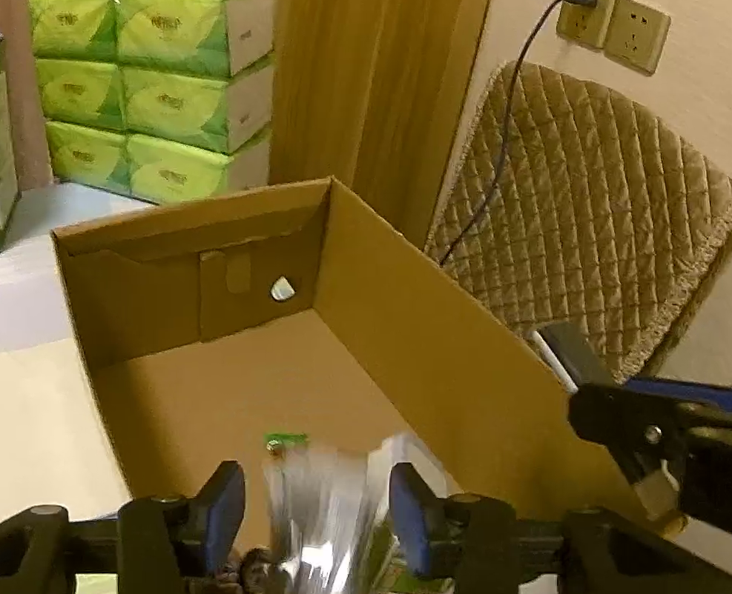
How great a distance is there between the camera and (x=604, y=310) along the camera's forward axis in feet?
2.21

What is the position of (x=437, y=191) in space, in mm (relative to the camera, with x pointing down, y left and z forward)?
(-195, -132, 1003)

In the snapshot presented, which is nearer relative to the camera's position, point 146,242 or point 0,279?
point 146,242

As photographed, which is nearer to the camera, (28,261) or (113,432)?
(113,432)

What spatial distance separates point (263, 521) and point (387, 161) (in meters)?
0.68

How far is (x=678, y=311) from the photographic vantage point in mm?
588

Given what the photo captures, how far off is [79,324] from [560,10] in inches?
29.12

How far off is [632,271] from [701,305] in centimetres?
11.7

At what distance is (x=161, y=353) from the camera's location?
41.1cm

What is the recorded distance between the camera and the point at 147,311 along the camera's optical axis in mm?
381

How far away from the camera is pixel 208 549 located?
94 millimetres

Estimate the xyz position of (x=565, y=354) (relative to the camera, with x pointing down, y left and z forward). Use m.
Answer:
(0.020, -0.072, 0.190)

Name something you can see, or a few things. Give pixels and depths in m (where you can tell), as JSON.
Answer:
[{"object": "blurred clear plastic packet", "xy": [317, 506]}, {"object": "open cardboard box", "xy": [409, 312], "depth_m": 0.377}]

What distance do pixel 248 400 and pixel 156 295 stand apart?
0.10 metres

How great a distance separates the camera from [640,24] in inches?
23.63

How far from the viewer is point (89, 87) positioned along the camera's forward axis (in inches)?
20.02

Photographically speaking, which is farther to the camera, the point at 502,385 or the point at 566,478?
the point at 502,385

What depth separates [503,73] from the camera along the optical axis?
75.0cm
